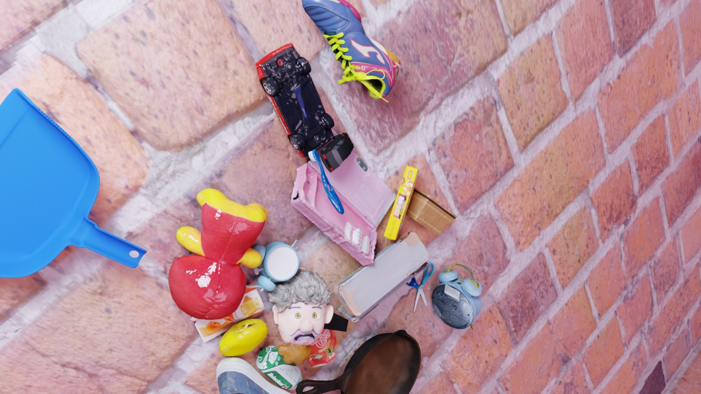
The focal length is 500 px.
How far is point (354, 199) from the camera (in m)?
0.944
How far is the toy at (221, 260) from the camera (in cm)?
82.3
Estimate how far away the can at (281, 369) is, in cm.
98.6
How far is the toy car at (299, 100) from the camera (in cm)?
85.3
